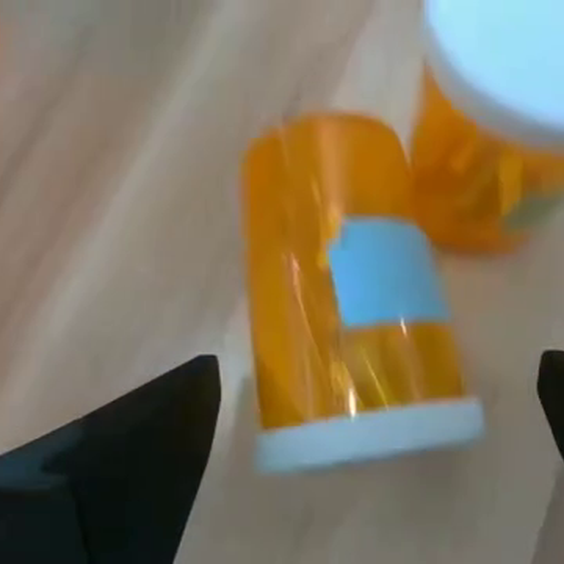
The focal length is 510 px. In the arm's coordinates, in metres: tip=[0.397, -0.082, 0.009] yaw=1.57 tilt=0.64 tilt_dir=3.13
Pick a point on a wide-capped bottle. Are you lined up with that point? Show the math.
Wide-capped bottle: at (561, 94)
Spot straight below the gripper: (377, 375)
Offset right in the image: about 0.022 m
Offset up in the image: about 0.033 m
Image right, in the arm's axes = (cos(yaw), sin(yaw)) = (cos(1.57), sin(1.57)) = (0.001, 1.000)
Image up, in the arm's axes = (-sin(yaw), cos(yaw)) = (-1.000, 0.001)
Move = offset right * image right + offset up * image up = 0.022 * (0.001, 1.000) + 0.033 * (-1.000, 0.001) = (-0.033, 0.022) m
Target = tip + move = (0.397, -0.082) + (-0.033, 0.022) = (0.364, -0.060) m
Distance to move = sqrt((-0.033)^2 + 0.022^2) = 0.040 m
Lined up (within 0.02 m)? 0.040 >= 0.02, so no
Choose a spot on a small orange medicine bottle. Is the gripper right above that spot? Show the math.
Small orange medicine bottle: at (350, 339)
Spot straight below the gripper: (377, 375)
Offset right in the image: about -0.007 m
Offset up in the image: about 0.003 m
Image right, in the arm's axes = (cos(yaw), sin(yaw)) = (cos(1.57), sin(1.57)) = (0.001, 1.000)
Image up, in the arm's axes = (-sin(yaw), cos(yaw)) = (-1.000, 0.001)
Move = offset right * image right + offset up * image up = -0.007 * (0.001, 1.000) + 0.003 * (-1.000, 0.001) = (-0.003, -0.007) m
Target = tip + move = (0.397, -0.082) + (-0.003, -0.007) = (0.394, -0.089) m
Distance to move = sqrt((-0.003)^2 + (-0.007)^2) = 0.008 m
Lined up (within 0.02 m)? 0.008 < 0.02, so yes
